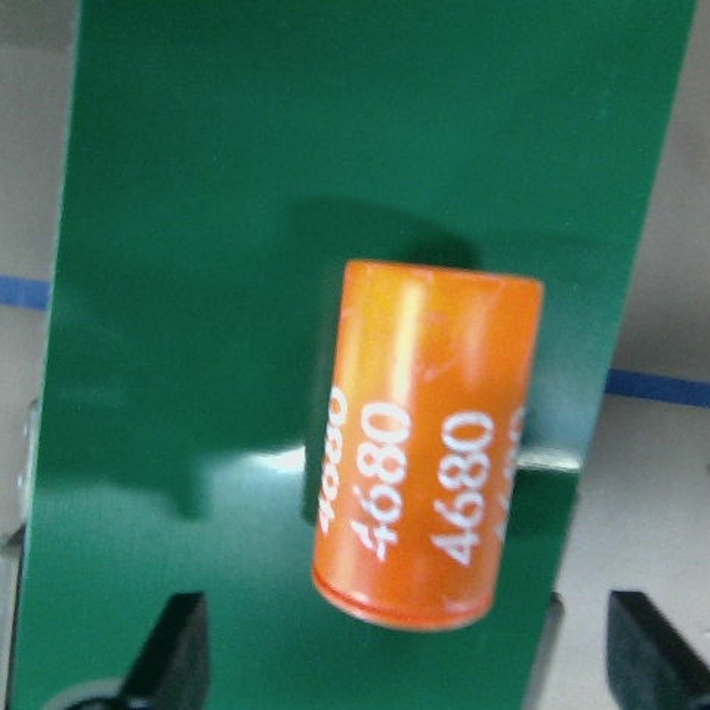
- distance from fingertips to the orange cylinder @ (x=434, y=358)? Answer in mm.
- 60 millimeters
